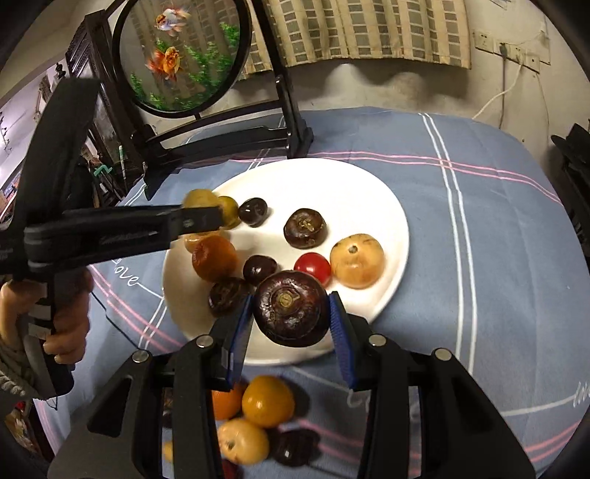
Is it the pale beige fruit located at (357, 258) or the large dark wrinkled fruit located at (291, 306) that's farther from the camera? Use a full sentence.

Between the pale beige fruit located at (357, 258) and the large dark wrinkled fruit located at (291, 306), the object deeper in the scene is the pale beige fruit.

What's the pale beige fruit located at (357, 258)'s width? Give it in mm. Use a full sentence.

For the pale beige fruit located at (357, 258), the width is 44 millimetres.

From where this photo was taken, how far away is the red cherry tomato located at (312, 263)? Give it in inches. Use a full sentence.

The red cherry tomato located at (312, 263) has a depth from the camera of 7.2 inches.

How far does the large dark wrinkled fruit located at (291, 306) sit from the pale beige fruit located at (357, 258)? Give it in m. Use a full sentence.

The estimated distance from the large dark wrinkled fruit located at (291, 306) to the pale beige fruit located at (357, 258) is 0.085 metres.

